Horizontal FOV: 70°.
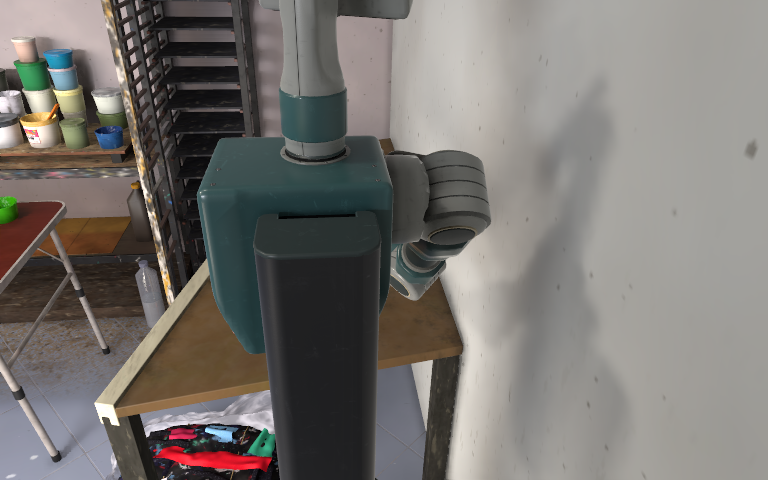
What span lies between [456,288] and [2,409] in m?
1.789

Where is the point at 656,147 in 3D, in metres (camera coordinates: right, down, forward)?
(0.280, -0.095, 0.565)

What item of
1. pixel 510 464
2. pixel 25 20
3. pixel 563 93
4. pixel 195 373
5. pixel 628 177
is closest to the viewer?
pixel 628 177

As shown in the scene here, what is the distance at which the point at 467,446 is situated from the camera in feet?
4.588

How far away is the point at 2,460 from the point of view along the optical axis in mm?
1858

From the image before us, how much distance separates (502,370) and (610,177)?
1.807 ft

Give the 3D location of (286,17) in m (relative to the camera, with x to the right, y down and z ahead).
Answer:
(-0.096, -0.218, 0.539)

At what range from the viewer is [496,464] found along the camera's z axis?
1.157 metres

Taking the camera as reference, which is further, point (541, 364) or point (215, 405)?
point (215, 405)

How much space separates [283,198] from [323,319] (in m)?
0.130

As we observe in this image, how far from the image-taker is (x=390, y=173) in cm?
64.6

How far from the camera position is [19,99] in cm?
225.8

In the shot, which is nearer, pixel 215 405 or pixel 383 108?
pixel 215 405

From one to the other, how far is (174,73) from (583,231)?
2054 mm

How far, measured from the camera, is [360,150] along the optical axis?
25.48 inches

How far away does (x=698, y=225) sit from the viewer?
50.6 cm

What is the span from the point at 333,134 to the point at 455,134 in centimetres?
84.8

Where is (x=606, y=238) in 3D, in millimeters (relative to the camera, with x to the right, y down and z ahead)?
(272, -2, 672)

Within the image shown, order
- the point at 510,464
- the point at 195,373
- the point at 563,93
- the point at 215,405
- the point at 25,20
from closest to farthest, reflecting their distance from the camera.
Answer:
the point at 563,93 < the point at 510,464 < the point at 195,373 < the point at 215,405 < the point at 25,20

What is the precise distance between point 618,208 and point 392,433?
155.7 centimetres

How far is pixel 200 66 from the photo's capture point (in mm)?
2408

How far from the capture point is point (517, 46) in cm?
94.4

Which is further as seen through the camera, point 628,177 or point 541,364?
point 541,364
